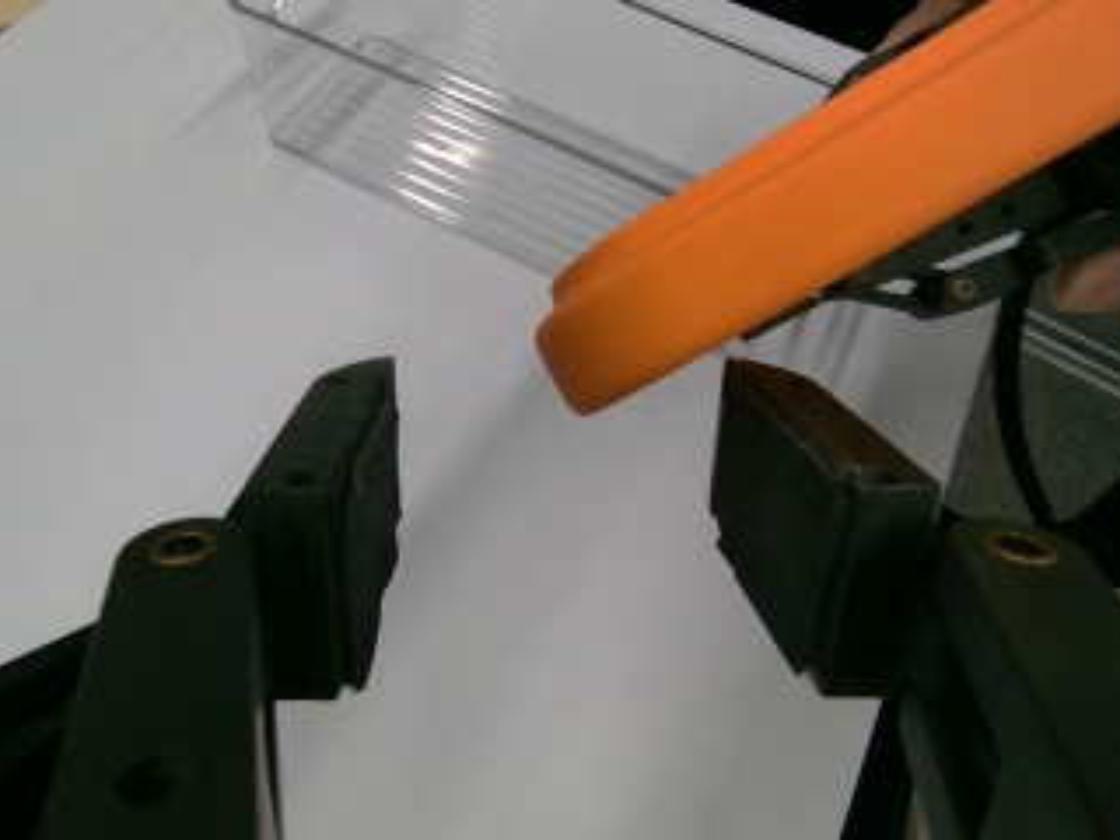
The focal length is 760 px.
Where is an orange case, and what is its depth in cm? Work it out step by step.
Pixel: (1044, 68)
Endpoints: (848, 93), (925, 230)
Size in the image = √((925 − 848)² + (230 − 93)²) = 157 px
True size ≈ 1.5 cm
Distance = focal length × true size / size in the image = 760 × 1.5 / 157 = 7.3 cm
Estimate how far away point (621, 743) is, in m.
0.257
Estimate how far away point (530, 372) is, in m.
0.321
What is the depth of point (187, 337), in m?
0.315
